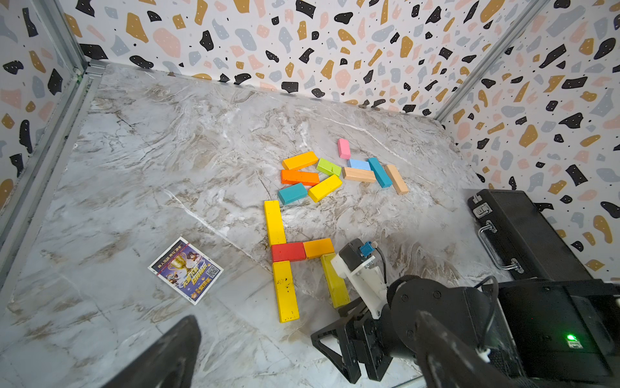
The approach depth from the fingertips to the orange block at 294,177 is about 39.9 cm.
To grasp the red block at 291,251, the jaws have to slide left.
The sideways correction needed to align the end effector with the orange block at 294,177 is 2.7 cm left.
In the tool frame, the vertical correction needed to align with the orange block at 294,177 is 8.7 cm down.
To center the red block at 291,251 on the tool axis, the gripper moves 2.6 cm left and 16.7 cm down.
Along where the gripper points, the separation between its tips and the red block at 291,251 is 25.5 cm.
